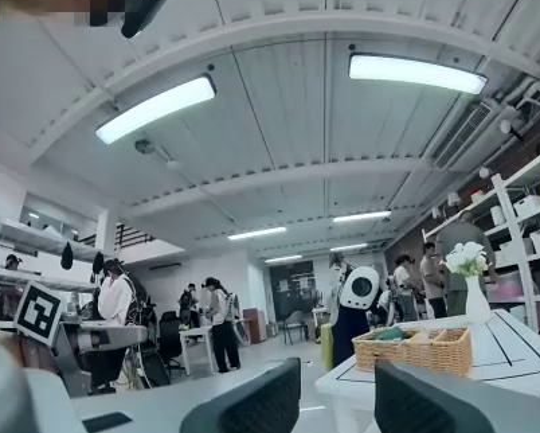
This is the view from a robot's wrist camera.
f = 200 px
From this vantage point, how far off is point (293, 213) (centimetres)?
around 451.7 centimetres
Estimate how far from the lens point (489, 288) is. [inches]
around 55.7 inches
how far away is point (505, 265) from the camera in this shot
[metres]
around 1.246 metres
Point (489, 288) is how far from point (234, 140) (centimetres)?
around 371.8 centimetres
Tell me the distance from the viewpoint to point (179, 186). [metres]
around 3.408 metres
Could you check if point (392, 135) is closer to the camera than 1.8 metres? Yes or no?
no
